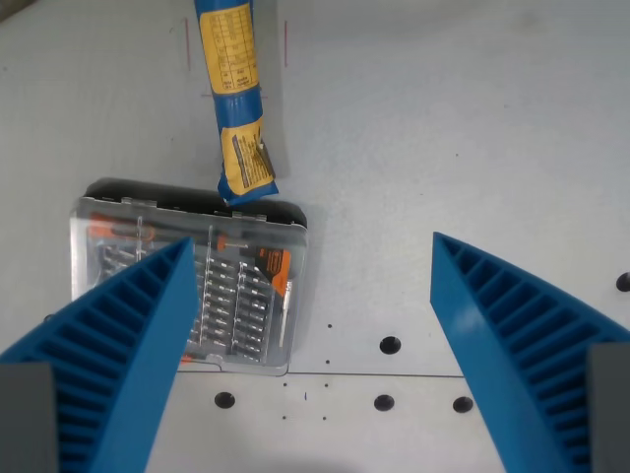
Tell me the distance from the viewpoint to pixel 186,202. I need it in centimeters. The depth is 44.8 centimeters.
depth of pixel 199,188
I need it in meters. About 0.444 meters.
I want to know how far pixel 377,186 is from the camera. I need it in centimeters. Its depth is about 44.5 centimeters.
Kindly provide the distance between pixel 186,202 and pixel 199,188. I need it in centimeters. Just about 1.5 centimeters.
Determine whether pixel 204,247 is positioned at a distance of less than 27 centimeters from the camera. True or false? false
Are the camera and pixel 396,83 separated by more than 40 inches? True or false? false
